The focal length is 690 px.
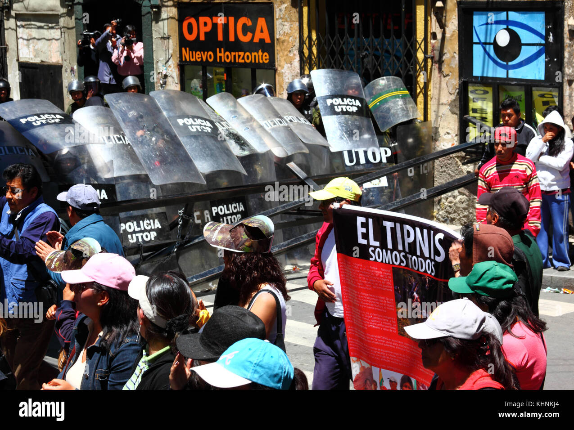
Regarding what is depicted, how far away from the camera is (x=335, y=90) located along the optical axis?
9279 millimetres

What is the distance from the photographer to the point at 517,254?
11.7 feet

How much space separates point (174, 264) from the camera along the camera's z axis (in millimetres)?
7132

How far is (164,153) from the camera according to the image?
7.22 metres

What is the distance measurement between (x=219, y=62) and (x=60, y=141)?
7530 millimetres

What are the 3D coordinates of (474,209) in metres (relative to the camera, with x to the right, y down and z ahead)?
(2.83, -0.08, 10.38)

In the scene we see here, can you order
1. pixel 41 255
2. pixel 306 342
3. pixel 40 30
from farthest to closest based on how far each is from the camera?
pixel 40 30
pixel 306 342
pixel 41 255

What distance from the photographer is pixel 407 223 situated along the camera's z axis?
3.16 meters

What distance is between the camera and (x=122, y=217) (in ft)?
22.7

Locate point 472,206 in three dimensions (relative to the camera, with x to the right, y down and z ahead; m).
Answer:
(2.82, -0.13, 10.49)

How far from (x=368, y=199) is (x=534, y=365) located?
20.2 feet

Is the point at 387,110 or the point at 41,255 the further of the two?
the point at 387,110

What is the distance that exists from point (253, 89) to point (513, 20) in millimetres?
5617

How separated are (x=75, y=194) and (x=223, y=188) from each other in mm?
3089

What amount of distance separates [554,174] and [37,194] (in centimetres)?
541

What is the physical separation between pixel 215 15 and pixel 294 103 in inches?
178

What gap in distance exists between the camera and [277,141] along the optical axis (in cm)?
841

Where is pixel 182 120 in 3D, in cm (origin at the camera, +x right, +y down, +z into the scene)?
(-116, -105, 766)

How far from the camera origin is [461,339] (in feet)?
7.81

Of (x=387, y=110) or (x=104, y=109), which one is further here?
(x=387, y=110)

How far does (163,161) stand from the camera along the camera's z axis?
7.16m
